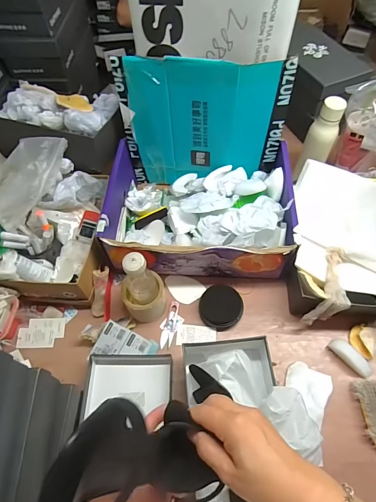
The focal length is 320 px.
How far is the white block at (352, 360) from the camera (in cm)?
63.9
